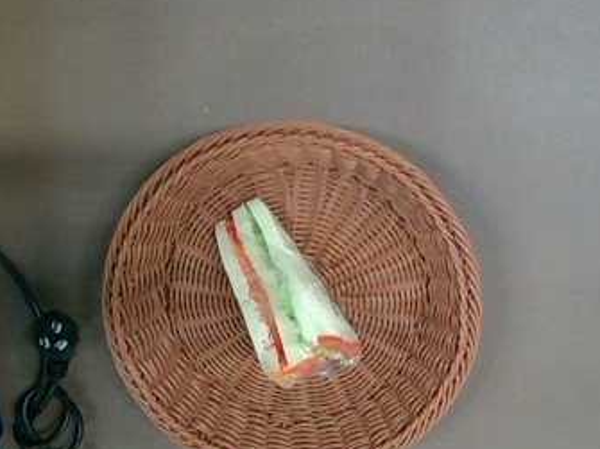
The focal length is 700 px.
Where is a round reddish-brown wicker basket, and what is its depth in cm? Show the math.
Pixel: (151, 306)
Endpoints: (102, 302), (480, 302)
Apparent size = 480 − 102 = 378 px
True size ≈ 29.2 cm
Distance from the camera = focal length × true size / apparent size = 700 × 29.2 / 378 = 54.1 cm
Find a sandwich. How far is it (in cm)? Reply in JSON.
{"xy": [285, 296], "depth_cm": 48.8}
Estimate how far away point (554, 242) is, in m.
0.579
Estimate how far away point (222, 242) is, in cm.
54.0
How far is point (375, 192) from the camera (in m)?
0.565
